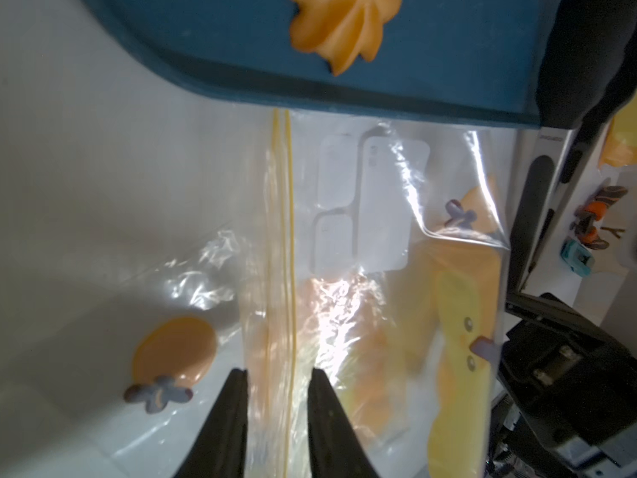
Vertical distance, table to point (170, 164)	0.0 centimeters
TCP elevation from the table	2.2 centimeters
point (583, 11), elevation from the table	2.0 centimeters
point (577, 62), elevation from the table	2.3 centimeters
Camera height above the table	8.4 centimeters
